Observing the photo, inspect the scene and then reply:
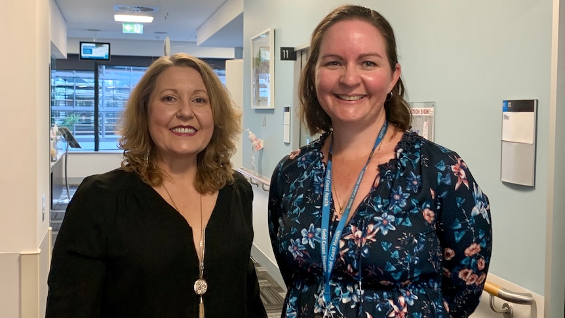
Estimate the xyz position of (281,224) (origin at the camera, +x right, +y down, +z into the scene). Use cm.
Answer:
(0, 18, 153)

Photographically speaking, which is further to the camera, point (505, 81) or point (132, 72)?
point (132, 72)

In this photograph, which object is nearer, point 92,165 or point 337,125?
point 337,125

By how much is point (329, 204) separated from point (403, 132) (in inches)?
11.9

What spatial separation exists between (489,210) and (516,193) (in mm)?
723

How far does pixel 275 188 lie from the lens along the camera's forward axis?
1663 millimetres

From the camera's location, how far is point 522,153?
202 centimetres

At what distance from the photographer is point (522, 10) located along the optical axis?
2.03 metres

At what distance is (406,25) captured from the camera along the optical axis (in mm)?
2885

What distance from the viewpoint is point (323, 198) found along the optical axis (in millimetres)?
1457

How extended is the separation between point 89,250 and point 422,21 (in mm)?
1938

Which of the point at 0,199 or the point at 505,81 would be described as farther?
the point at 0,199

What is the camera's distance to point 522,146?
2012 millimetres

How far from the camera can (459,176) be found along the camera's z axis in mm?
1374

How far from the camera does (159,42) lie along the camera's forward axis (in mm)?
12867

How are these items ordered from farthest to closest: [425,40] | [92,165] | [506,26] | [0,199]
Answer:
[92,165] > [0,199] > [425,40] > [506,26]

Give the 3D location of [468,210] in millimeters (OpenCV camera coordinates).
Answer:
(457, 125, 1373)

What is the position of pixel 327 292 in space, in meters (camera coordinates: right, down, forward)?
(0.11, 0.32, 1.37)

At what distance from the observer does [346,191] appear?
1.47 m

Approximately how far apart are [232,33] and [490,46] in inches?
290

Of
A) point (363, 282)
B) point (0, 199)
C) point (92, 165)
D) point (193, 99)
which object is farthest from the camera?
point (92, 165)

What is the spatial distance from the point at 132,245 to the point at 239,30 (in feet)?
25.1

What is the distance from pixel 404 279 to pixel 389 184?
24cm
